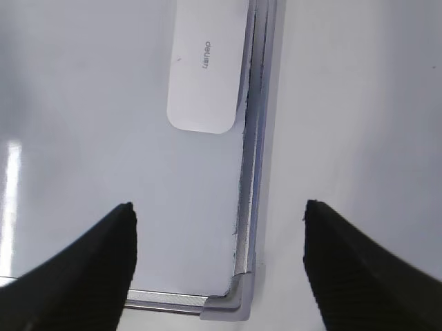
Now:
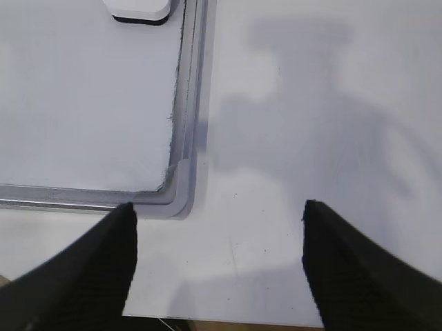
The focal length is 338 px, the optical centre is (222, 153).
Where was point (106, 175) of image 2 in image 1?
[182, 280]
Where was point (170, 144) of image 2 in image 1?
[234, 255]
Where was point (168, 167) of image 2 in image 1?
[234, 276]
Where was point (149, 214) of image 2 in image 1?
[219, 319]
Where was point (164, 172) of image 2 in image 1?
[229, 280]
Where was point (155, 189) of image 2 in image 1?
[223, 294]
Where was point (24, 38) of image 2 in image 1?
[95, 142]
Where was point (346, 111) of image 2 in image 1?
[395, 221]
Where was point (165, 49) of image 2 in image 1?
[228, 156]
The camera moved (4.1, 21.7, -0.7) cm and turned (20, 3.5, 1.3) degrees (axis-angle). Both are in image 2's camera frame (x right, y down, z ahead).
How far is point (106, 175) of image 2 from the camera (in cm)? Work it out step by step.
Same point in image 1: (182, 280)
Lens distortion: small
Corrected for the turn = (182, 280) rotated by (-20, -3.5, -1.3) degrees = (154, 447)
Disparity in y = 447 - 175 = 272 px
Pixels from centre = 447 - 153 = 294 px
Depth = (focal length × move down - pixels from centre × move ahead) / disparity = (338 × 21.7 - 294 × (-0.7)) / 272 = (7334.6 - (-205.8)) / 272 = 7540.4 / 272 = 27.7 cm
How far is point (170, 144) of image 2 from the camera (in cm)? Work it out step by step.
Same point in image 1: (234, 255)
Lens distortion: small
Corrected for the turn = (234, 255) rotated by (-20, -3.5, -1.3) degrees = (218, 406)
Disparity in y = 406 - 144 = 262 px
Pixels from centre = 406 - 153 = 253 px
Depth = (focal length × move down - pixels from centre × move ahead) / disparity = (338 × 21.7 - 253 × (-0.7)) / 262 = (7334.6 - (-177.1)) / 262 = 7511.7 / 262 = 28.7 cm
